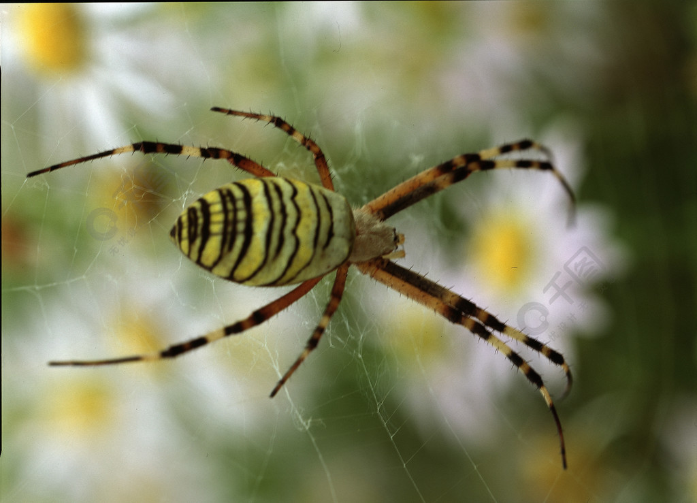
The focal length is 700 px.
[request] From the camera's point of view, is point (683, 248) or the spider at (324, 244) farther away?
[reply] point (683, 248)
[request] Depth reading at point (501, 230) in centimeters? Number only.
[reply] 7
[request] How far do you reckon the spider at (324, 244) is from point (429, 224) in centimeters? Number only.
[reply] 3
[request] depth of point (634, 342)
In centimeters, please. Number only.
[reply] 7
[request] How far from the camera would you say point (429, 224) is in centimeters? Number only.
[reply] 7
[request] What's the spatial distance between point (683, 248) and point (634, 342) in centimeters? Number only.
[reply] 1
